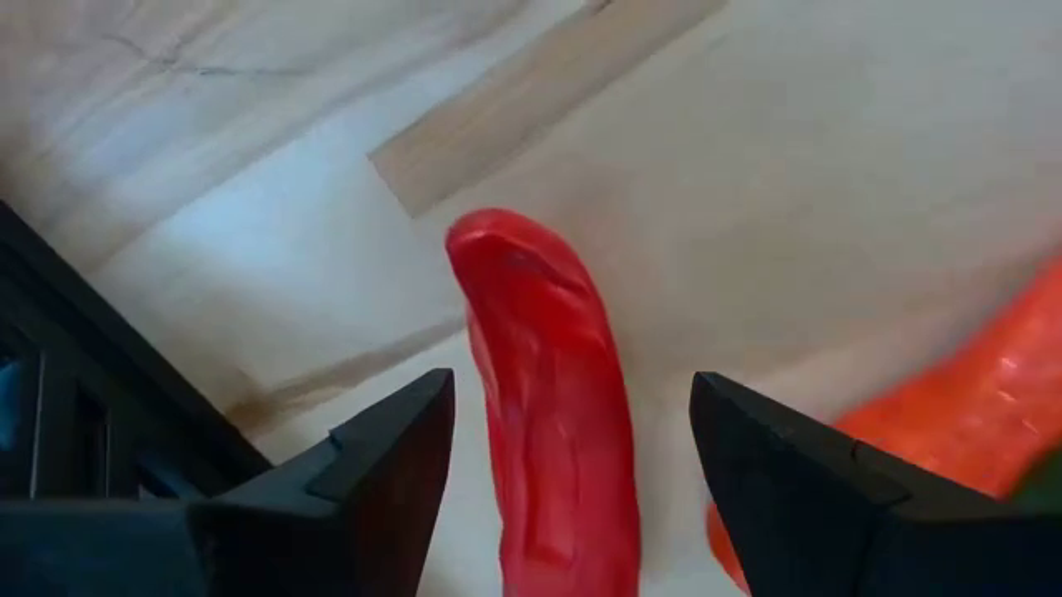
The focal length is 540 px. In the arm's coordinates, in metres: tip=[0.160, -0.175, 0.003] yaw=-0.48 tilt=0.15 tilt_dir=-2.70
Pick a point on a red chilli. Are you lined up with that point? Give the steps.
Red chilli: at (546, 398)
Spot straight below the gripper: (584, 394)
Gap right in the image ≈ -0.008 m
Gap up in the image ≈ -0.001 m
Image right, in the arm's axes = (cos(yaw), sin(yaw)) = (cos(-0.48), sin(-0.48)) = (0.887, -0.462)
Image up, in the arm's axes = (-sin(yaw), cos(yaw)) = (0.462, 0.887)
Move = gap right × image right + gap up × image up = -0.008 × (0.887, -0.462) + (-0.001) × (0.462, 0.887) = (-0.008, 0.003) m
Target = tip + move = (0.160, -0.175) + (-0.008, 0.003) = (0.152, -0.172) m
Length of the move = √((-0.008)² + 0.003²) = 0.009 m
Lined up (within 0.02 m)? 0.009 < 0.02, so yes
